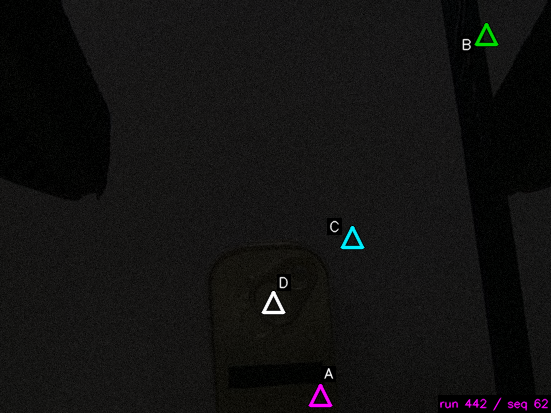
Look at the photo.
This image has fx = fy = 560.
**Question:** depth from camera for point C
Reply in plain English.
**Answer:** Point C sits 29.5 cm from the camera.

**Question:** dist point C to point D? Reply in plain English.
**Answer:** The distance separating point C and point D is roughly 6.5 cm.

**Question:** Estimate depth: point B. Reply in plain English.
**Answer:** The camera depth at point B is 29.2 cm.

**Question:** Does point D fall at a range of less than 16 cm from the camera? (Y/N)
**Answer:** N

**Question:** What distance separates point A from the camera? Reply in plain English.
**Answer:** Along the camera's viewing axis, point A is 24.8 cm out.

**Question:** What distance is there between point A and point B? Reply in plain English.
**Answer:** Straight-line distance, point A to point B: 19.9 cm.

